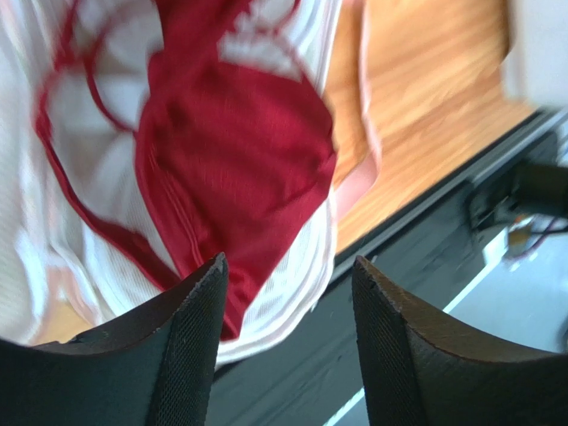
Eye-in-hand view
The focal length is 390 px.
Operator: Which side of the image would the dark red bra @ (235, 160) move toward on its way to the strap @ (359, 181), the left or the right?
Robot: Right.
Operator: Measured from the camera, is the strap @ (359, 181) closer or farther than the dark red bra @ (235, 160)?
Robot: Farther.
